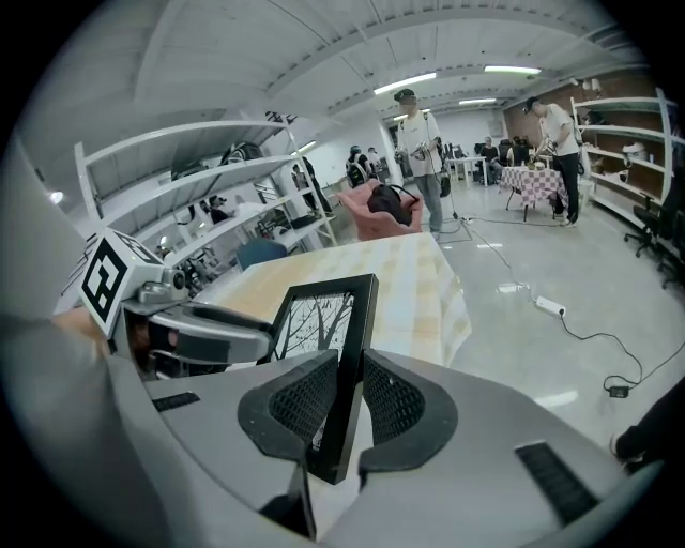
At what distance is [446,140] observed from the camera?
3.858 meters

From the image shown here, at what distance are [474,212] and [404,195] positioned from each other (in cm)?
155.1

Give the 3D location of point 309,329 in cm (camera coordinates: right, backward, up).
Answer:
(-3.3, -13.1, -5.1)

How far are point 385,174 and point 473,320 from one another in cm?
452.6

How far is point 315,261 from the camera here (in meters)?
0.465

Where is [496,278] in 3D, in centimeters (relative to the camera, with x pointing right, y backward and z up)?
(122.8, -104.7, -7.8)

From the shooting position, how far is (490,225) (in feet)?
5.386

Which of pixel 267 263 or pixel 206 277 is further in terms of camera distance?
pixel 206 277

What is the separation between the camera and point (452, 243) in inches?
64.68

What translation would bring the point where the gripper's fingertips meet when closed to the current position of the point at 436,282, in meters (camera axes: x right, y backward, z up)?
(0.146, -0.127, 0.033)

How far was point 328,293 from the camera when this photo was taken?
0.142 metres

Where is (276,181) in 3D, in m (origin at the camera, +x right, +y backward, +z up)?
(-0.972, -1.922, 1.203)

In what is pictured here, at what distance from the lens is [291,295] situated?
154 millimetres

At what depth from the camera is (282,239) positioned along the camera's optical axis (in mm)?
1859

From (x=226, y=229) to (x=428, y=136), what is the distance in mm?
2047

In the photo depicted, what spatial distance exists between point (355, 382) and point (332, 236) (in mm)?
2144

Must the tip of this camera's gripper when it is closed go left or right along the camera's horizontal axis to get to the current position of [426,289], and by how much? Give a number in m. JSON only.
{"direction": "right", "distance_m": 0.127}

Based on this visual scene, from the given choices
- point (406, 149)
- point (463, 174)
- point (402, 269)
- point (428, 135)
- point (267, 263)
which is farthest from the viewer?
point (463, 174)

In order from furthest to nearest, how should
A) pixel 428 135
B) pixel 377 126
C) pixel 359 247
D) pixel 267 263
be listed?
pixel 377 126
pixel 428 135
pixel 267 263
pixel 359 247

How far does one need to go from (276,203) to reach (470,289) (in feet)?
6.042

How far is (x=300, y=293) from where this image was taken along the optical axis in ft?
0.501

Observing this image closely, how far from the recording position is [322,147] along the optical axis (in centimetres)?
409.7

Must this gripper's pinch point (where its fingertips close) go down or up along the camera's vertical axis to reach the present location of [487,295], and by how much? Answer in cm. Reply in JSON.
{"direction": "down", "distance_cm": 14.7}

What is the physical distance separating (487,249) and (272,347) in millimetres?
1952

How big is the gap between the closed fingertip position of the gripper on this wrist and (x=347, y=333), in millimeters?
14

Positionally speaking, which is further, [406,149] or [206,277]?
[206,277]

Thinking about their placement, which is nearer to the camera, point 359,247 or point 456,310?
point 456,310
